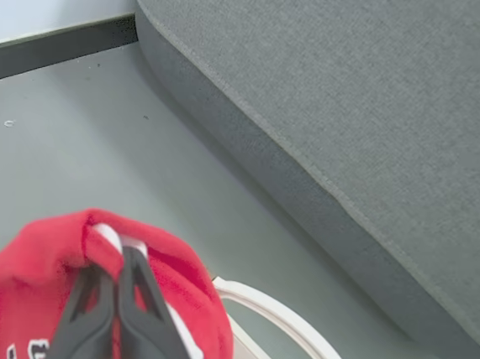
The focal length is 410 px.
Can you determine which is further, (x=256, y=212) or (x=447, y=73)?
(x=256, y=212)

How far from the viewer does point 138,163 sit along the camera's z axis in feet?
1.484

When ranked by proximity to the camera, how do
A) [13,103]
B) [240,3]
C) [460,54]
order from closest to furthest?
[460,54]
[240,3]
[13,103]

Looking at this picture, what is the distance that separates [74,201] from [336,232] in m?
0.248

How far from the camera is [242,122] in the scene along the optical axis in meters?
0.413

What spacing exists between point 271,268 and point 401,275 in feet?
0.411

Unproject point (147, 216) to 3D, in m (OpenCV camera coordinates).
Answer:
(-0.092, 0.037, 0.410)

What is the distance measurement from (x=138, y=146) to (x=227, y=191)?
0.379ft

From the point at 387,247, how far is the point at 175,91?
0.258m

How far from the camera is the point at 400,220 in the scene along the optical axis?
357 mm

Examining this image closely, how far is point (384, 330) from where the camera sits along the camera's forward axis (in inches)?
19.15

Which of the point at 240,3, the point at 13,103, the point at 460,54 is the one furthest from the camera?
the point at 13,103

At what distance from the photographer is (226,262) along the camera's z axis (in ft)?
1.423

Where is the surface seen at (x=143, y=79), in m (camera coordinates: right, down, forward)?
(-0.126, -0.135, 0.542)

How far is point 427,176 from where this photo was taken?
333mm

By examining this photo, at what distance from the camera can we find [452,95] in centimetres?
31.0

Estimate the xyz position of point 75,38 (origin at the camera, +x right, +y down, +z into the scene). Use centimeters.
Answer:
(-20.2, -18.1, 49.1)

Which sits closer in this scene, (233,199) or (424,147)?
(424,147)

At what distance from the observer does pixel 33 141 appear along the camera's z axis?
402 mm

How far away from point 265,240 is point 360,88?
20.2 cm

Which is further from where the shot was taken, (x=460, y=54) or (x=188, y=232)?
(x=188, y=232)

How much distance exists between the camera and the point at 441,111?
12.41 inches

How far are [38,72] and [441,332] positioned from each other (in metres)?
0.490
